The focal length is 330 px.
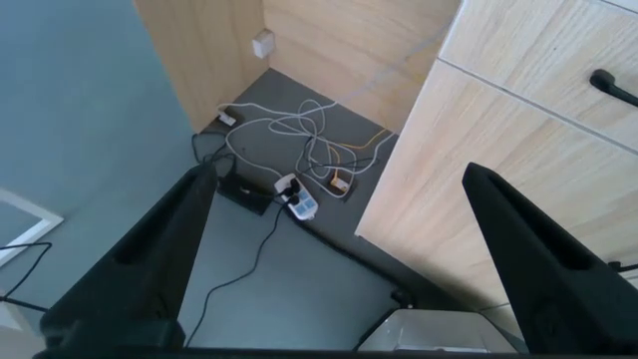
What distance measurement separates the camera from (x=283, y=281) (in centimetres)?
97.3

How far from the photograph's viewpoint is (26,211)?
1000 millimetres

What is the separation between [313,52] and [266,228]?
2.019ft

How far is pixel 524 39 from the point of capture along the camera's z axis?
14.24 inches

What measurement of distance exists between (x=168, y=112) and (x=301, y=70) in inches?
20.20

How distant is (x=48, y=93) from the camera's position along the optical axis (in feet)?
4.035

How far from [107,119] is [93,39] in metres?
0.442

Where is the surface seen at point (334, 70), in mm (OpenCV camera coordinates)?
(56, -393, 1141)

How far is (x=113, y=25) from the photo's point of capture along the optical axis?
1.415 meters

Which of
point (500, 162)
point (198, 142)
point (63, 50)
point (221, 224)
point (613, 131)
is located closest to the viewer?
point (613, 131)

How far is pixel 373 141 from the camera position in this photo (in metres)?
1.185

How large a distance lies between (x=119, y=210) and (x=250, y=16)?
2.465 feet

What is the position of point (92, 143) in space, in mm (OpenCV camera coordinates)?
(-781, -144, 1142)

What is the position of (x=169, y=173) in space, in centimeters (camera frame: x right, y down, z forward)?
(-49.6, -3.9, 110.8)

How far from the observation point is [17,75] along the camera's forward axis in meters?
1.258

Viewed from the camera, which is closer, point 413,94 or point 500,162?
point 500,162

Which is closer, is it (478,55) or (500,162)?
(478,55)

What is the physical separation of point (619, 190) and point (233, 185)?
0.924m

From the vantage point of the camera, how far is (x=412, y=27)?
88.6cm

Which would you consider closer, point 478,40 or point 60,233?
point 478,40

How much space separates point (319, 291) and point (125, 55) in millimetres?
1206

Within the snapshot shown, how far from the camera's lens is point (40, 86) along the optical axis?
124.2cm

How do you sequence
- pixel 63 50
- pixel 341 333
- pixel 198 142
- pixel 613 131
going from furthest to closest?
pixel 63 50 → pixel 198 142 → pixel 341 333 → pixel 613 131
